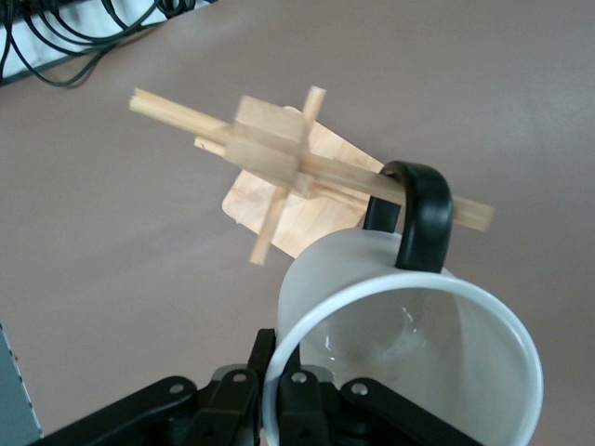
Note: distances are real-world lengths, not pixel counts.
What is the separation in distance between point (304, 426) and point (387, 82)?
1.495 ft

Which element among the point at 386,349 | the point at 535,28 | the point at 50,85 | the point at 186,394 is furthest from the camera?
the point at 50,85

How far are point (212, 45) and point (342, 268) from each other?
1.457 feet

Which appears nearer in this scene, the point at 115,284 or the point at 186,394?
the point at 186,394

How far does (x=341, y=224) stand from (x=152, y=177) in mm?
261

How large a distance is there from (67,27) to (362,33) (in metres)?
0.378

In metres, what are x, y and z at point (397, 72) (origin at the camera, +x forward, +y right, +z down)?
(0.461, 0.125, -0.199)

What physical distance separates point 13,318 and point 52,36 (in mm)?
391

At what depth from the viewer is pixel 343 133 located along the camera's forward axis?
1.535 ft

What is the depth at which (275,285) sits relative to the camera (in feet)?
1.582

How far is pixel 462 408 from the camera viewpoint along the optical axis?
15.5 centimetres

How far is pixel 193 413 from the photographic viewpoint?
0.108 metres

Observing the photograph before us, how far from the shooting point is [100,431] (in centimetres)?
9.1

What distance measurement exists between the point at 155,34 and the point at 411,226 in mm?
496

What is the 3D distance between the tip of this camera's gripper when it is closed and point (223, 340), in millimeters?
351

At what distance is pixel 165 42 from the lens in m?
0.475

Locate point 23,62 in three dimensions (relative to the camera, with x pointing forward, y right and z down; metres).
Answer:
(0.476, -0.368, -0.219)

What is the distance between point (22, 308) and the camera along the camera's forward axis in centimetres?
50.5

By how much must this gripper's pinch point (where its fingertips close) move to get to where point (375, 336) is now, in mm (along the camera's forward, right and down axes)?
(35, 52, -1)

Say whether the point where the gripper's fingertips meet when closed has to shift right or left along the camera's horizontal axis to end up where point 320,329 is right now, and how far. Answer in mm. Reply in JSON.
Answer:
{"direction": "right", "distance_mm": 21}

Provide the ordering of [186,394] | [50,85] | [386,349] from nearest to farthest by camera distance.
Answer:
[186,394]
[386,349]
[50,85]

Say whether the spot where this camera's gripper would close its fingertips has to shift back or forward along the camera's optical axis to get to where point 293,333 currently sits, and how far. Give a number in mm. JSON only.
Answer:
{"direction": "back", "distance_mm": 47}

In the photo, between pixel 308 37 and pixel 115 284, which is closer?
pixel 308 37

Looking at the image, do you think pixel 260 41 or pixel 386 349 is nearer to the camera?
pixel 386 349

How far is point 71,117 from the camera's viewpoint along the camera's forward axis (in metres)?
0.487

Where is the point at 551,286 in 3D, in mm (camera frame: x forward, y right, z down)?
(462, 325, 77)

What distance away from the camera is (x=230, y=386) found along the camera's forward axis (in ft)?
0.371
